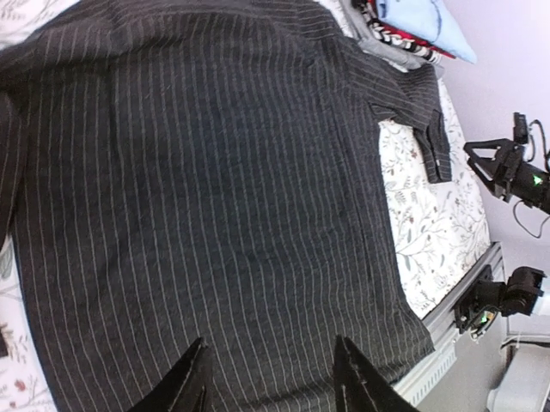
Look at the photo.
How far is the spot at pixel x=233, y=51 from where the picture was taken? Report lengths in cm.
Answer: 30.2 centimeters
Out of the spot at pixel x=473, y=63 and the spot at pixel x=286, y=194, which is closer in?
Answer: the spot at pixel x=286, y=194
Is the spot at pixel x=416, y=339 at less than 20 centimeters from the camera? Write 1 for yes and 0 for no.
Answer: 0
